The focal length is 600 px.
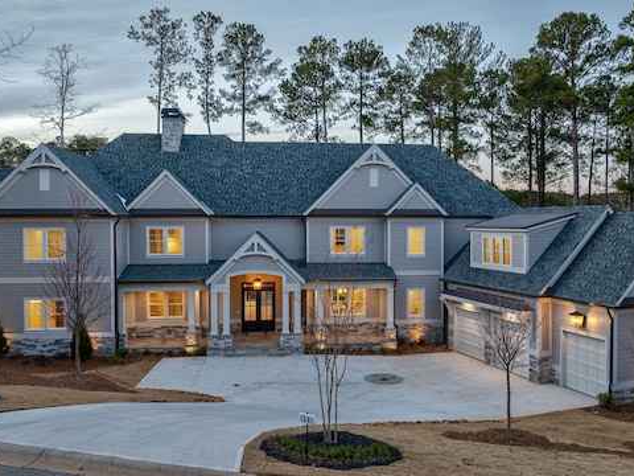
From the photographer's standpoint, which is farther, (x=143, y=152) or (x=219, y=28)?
(x=219, y=28)

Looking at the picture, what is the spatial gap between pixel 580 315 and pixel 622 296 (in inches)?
63.9

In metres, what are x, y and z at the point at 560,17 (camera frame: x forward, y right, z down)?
(33.44, 13.92, -12.56)

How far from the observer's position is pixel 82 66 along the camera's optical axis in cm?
3358

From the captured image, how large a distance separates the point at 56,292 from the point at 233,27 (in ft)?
73.9

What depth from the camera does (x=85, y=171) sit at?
81.4 feet

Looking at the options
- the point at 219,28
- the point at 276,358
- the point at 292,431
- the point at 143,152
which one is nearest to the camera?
the point at 292,431

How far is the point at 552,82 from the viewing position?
33.6 meters

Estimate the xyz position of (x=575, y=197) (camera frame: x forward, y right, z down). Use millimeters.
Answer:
(36261, 16011, -2497)

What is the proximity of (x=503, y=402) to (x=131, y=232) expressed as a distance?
16236mm

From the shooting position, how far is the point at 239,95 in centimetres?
3929

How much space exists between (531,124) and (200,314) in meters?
26.4

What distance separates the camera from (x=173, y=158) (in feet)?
92.1

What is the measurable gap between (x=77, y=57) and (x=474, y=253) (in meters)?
24.2

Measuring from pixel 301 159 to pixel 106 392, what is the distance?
15302mm

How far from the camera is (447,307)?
24.8 meters

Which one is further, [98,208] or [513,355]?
[98,208]

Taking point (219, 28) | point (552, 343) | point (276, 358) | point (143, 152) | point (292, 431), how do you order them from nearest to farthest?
point (292, 431) → point (552, 343) → point (276, 358) → point (143, 152) → point (219, 28)

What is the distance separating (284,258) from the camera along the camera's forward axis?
24146mm

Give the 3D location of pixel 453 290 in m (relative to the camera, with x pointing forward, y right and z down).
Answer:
(24.45, 5.65, 2.16)

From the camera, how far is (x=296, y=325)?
2407 cm

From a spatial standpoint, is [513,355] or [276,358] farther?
[276,358]

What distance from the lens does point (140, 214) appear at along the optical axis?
24894mm
